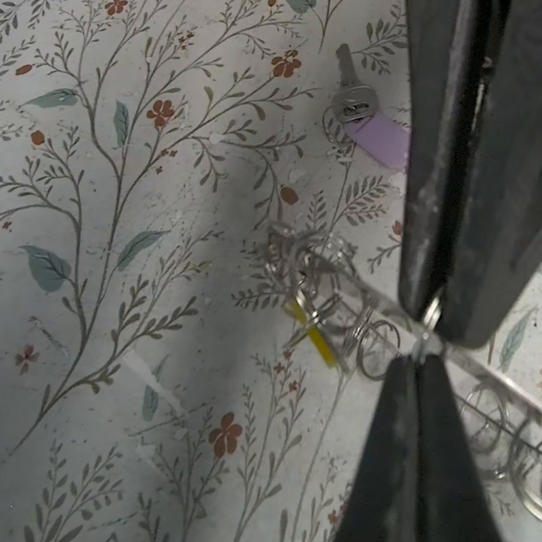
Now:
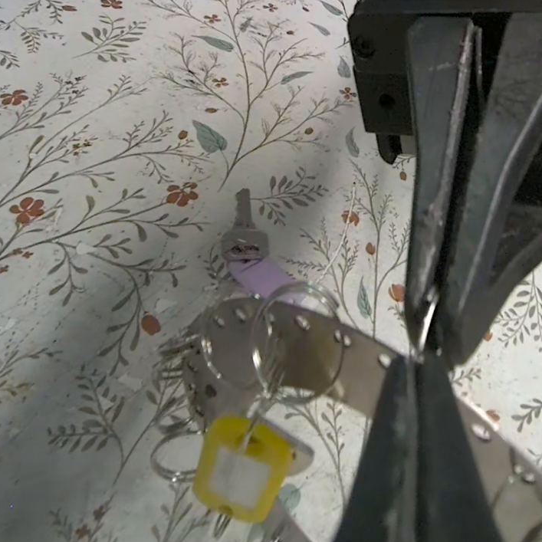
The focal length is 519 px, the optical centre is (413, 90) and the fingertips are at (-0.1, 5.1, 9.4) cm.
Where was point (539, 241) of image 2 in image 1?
out of view
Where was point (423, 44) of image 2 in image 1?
out of view
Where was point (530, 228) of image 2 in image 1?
out of view
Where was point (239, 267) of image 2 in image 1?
[354, 128]
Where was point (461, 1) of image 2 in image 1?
out of view
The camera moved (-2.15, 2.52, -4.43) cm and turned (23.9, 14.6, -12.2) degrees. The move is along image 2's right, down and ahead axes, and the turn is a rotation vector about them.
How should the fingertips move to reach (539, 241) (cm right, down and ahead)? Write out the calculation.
Same point in image 1: out of view, so can't triangulate
Depth by eye ≈ 14.0 cm
Right of the camera ≈ 3.4 cm
Down from the camera ≈ 3.8 cm
From the fingertips = (right, down, depth) - fingertips = (3.4, 3.8, 14.0) - (-0.1, 5.1, 9.4) = (3.5, -1.3, 4.6) cm
If I closed now, would that point be between the fingertips? no
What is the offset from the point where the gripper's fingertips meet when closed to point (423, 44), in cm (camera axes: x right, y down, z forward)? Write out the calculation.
Same point in image 1: out of view, so can't triangulate
Depth by eye ≈ 14.4 cm
Right of the camera = (x - centre x) · depth / focal length = (423 - 413) · 14.4 / 519 = 0.3 cm
Down from the camera = (y - centre y) · depth / focal length = (44 - 90) · 14.4 / 519 = -1.3 cm
From the fingertips = (right, down, depth) - fingertips = (0.3, -1.3, 14.4) - (-0.1, 5.1, 9.4) = (0.4, -6.4, 5.0) cm
If I closed now, would that point be between the fingertips? no
